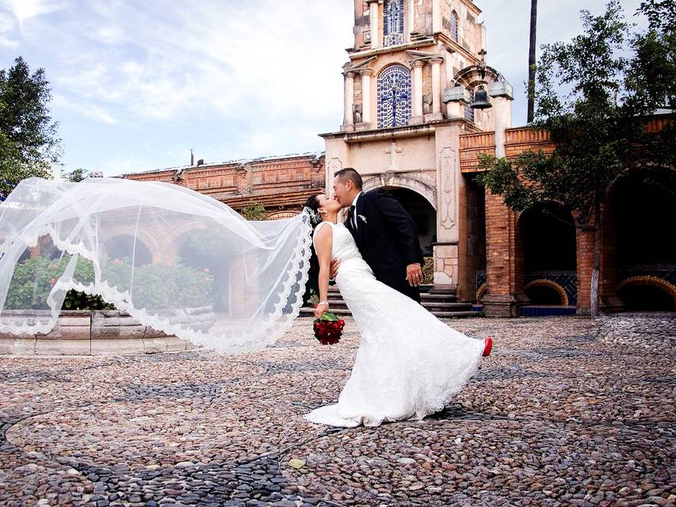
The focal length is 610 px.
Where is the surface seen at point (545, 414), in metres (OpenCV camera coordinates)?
(1.71, 1.32, 5.03)

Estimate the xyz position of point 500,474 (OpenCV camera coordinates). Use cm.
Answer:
(94, 128, 352)

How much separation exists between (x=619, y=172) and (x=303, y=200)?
421 inches

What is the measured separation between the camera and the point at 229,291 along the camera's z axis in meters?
6.66

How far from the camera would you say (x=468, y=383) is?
21.1 feet

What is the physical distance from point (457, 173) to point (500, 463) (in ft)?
52.4

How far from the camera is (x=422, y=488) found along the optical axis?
3.37m

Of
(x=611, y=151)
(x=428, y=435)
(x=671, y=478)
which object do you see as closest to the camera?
(x=671, y=478)

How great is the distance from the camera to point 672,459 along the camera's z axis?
12.0 ft

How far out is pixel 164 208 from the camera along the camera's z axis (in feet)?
24.6

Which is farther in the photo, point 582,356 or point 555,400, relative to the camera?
point 582,356

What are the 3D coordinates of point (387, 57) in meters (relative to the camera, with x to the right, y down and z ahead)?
(1.69, -6.65, 20.74)

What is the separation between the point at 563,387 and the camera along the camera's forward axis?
20.4 feet

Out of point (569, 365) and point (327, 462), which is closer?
point (327, 462)

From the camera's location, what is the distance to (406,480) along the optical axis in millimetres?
3482

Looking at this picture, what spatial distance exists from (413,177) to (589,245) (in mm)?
5765

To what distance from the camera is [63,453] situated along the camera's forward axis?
13.3 feet

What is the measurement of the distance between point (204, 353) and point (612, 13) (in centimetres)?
1214

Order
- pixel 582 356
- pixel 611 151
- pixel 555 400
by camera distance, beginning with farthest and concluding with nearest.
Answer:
pixel 611 151 → pixel 582 356 → pixel 555 400

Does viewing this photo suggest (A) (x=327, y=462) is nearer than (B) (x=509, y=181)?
Yes

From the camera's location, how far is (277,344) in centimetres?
1098

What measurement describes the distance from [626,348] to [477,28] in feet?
53.3

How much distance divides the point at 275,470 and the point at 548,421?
2.29 meters
